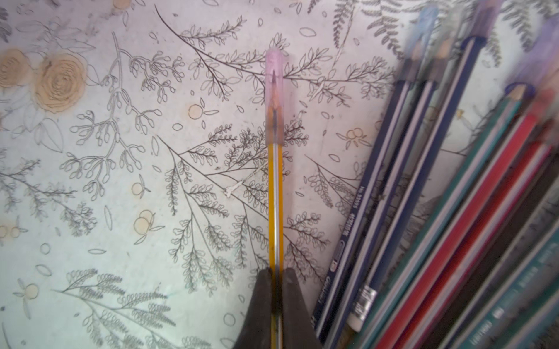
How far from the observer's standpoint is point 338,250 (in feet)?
0.335

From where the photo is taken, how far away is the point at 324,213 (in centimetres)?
10.9

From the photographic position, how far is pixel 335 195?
10.9 centimetres

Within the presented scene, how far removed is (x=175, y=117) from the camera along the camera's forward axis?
4.71 inches

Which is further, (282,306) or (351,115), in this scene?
(351,115)

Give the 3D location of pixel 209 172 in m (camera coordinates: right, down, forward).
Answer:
(-0.041, -0.001, 0.115)

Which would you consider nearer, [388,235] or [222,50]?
[388,235]

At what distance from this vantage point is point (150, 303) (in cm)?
10.9

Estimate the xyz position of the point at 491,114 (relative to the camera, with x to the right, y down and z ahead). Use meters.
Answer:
(0.115, -0.030, 0.109)

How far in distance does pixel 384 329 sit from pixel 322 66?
13.6 cm

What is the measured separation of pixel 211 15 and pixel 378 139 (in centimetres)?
12.7

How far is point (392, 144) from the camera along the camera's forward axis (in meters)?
0.110

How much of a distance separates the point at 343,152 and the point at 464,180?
0.201ft

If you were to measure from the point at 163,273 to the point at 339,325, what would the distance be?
0.317ft

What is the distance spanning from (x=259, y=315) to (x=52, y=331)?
13.4 centimetres

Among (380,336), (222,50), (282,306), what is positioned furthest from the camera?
(222,50)

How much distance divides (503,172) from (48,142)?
0.856 ft

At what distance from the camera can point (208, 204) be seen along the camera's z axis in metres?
0.113

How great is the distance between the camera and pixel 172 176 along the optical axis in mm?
116

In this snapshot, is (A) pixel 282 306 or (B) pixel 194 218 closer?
(A) pixel 282 306

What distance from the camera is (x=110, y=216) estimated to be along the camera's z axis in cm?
11.5

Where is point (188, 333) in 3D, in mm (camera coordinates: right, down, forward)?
(-49, 79, 106)

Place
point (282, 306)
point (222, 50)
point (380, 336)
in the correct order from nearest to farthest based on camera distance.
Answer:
point (282, 306) → point (380, 336) → point (222, 50)
